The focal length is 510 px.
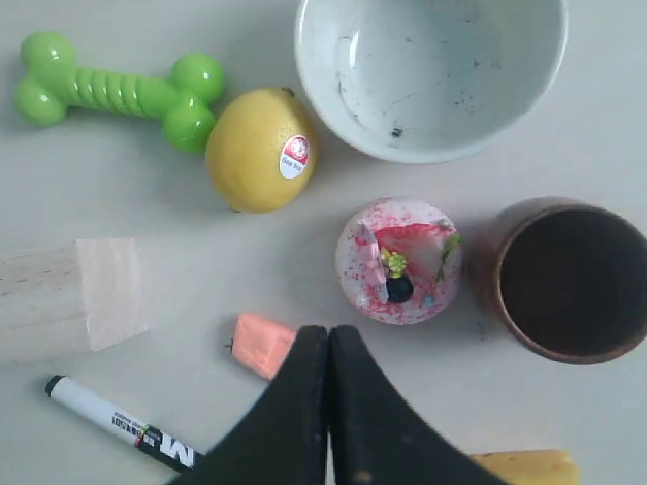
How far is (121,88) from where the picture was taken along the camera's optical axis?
1.012ft

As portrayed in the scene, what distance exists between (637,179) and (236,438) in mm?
284

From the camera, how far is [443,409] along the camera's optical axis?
0.302m

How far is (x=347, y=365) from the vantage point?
0.097 metres

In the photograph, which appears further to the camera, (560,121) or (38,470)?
(38,470)

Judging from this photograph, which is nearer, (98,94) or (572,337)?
(572,337)

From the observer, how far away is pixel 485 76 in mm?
269

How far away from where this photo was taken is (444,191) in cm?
30.0

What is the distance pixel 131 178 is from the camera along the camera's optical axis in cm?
33.8

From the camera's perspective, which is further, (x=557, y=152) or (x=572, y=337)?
(x=557, y=152)

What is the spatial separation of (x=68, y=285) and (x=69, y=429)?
125 millimetres

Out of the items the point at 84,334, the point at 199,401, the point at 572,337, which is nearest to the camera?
the point at 572,337

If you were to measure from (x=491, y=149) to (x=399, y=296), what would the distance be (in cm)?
10.6

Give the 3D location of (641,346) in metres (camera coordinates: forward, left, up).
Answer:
(0.282, -0.173, -0.056)

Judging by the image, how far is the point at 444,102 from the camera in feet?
0.934

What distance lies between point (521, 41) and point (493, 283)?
0.122 m

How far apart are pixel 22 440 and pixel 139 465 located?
89 millimetres

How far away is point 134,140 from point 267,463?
1.020ft

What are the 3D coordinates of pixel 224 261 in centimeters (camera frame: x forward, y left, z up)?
(32.7, 6.3, -1.2)

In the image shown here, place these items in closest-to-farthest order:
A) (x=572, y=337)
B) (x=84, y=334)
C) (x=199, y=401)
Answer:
(x=572, y=337) → (x=84, y=334) → (x=199, y=401)

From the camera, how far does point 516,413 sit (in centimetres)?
29.4

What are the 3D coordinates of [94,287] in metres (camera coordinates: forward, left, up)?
(0.293, 0.130, -0.025)

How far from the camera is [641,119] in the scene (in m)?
0.279
